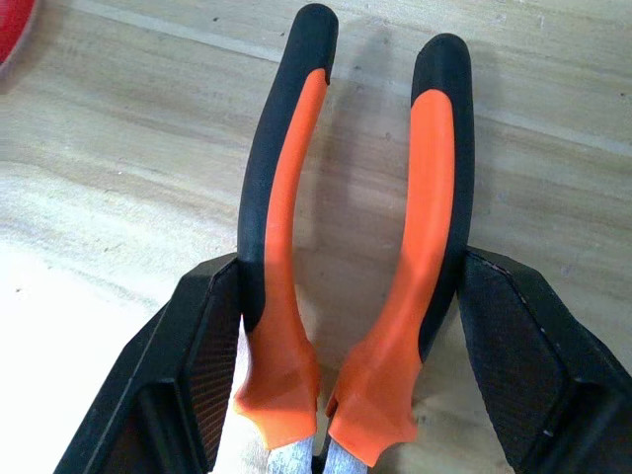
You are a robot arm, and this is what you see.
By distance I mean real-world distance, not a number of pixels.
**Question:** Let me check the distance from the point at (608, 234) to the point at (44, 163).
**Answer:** About 17.4 cm.

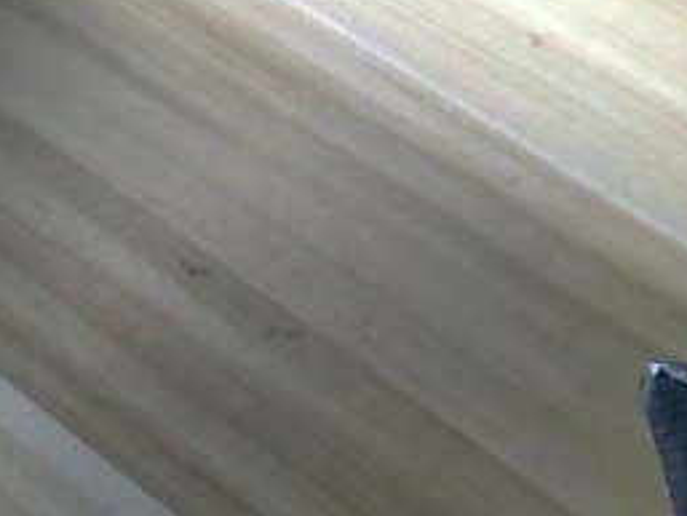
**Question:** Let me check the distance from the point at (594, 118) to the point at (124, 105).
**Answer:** About 13.0 cm.

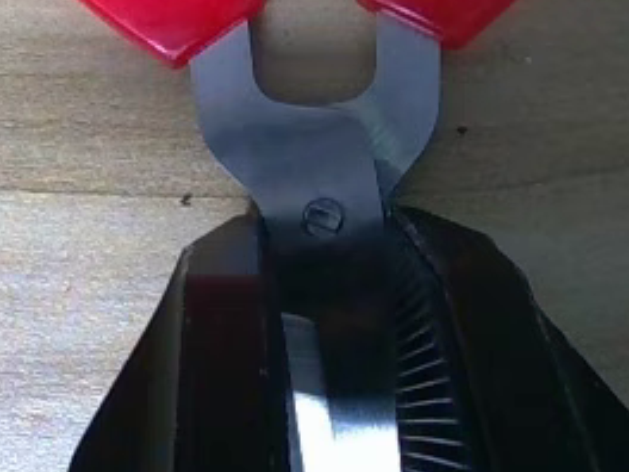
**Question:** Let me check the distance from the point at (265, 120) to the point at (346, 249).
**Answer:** About 1.6 cm.

